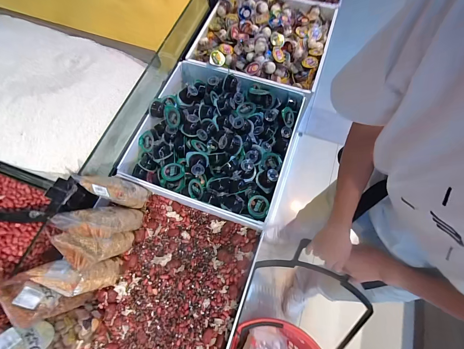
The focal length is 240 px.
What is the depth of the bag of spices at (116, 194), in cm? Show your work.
Edges: (73, 175), (147, 202)
Real size ≈ 17.7 cm
Size in pixels = √((147 - 73)² + (202 - 175)²) = 79 px
Distance from the camera = focal length × real size / size in pixels = 240 × 17.7 / 79 = 53.8 cm
